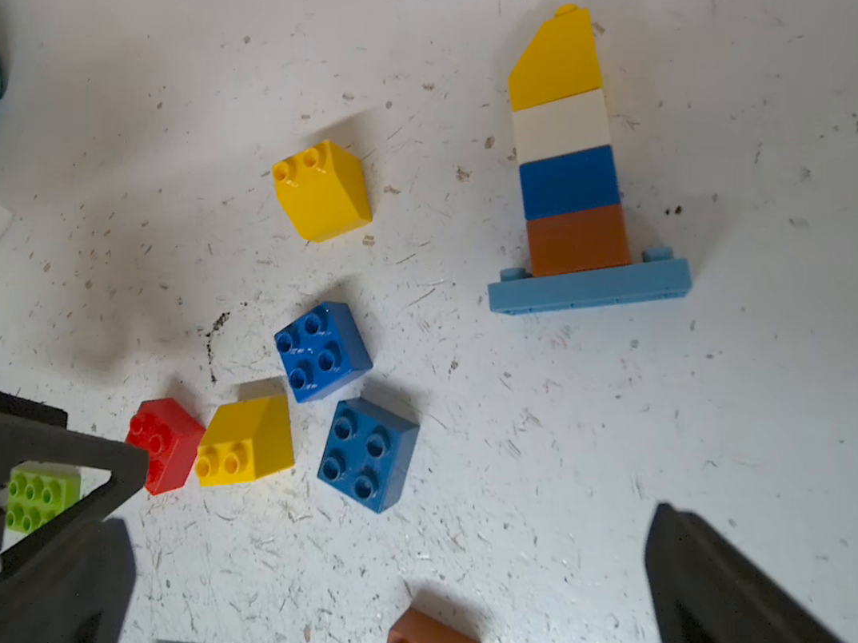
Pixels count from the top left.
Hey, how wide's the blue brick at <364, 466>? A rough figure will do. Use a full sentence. The breadth of the blue brick at <364, 466> is about 0.04 metres.
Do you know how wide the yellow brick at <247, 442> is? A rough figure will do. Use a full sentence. The width across the yellow brick at <247, 442> works out to 0.04 metres.
